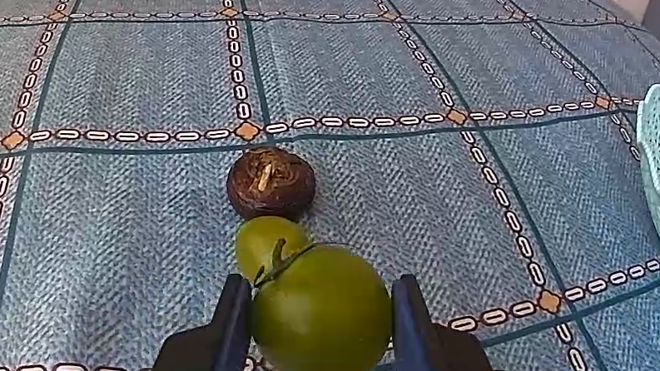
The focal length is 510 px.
### Quick check: width of the green fruit at pixel column 320, row 321? (Unit: centimetres) Answer in a sentence.
I'd say 3 cm.

### What distance is the green fruit at pixel column 320, row 321 from the camera at? (Unit: centimetres) Tell me briefly.
Looks like 11 cm.

### What's the depth of the dark brown wrinkled round fruit at pixel column 270, row 178 in this frame? (Unit: centimetres) Tell me briefly.
Depth: 22 cm.

